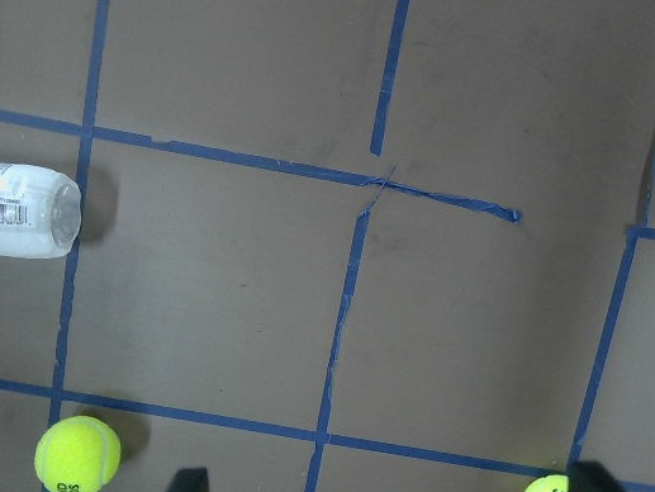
depth from camera for point (x=379, y=336)
(Unit: inches) 20.9 inches
What distance separates point (x=295, y=270) from the camera, in inches? 20.6 inches
the camera and point (x=9, y=83) less than 8.3 inches apart? Reply YES or NO. NO
Kindly provide the distance between point (x=66, y=354) and point (x=565, y=161). (Unit: inches) 18.7 inches
